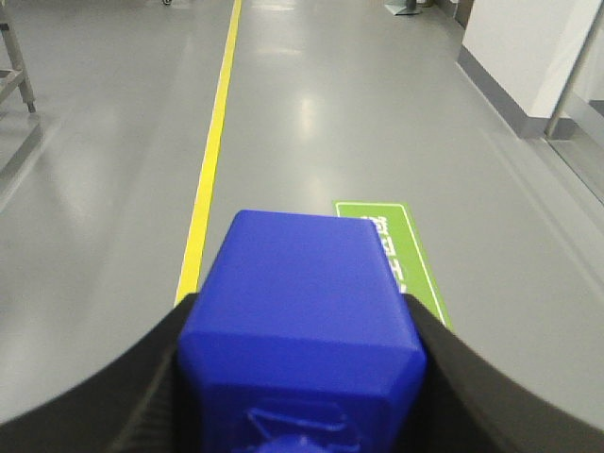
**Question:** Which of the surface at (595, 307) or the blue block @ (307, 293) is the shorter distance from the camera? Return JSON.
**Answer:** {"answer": "blue block @ (307, 293)"}

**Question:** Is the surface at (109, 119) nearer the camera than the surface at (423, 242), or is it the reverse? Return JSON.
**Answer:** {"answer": "surface at (423, 242)"}

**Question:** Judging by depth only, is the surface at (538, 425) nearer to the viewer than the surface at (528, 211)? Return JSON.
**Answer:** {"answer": true}

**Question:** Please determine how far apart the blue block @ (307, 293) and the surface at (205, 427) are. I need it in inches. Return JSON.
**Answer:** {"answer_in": 1.3}

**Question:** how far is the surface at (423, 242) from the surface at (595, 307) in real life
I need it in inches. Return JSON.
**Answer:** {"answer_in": 22.2}

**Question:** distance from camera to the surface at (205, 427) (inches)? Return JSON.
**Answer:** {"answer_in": 3.3}

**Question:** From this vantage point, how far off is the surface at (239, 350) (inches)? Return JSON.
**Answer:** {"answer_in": 3.4}

